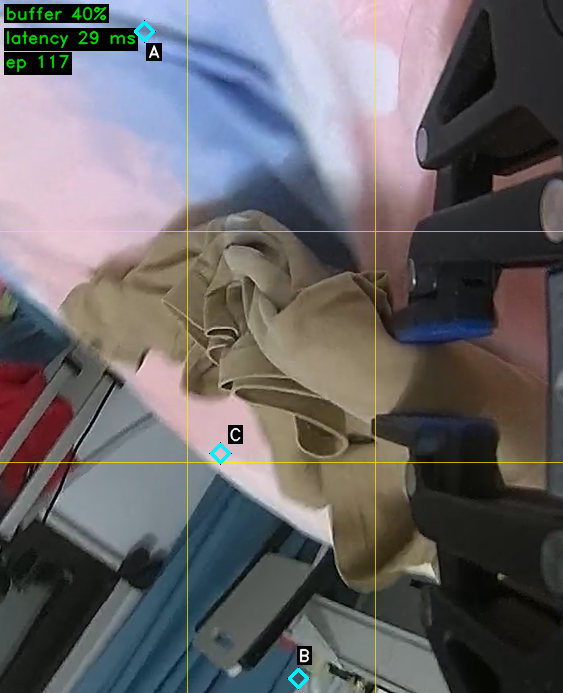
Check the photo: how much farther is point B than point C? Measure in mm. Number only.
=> 1261
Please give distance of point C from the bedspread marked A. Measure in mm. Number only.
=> 482
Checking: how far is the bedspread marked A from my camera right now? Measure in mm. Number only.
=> 248
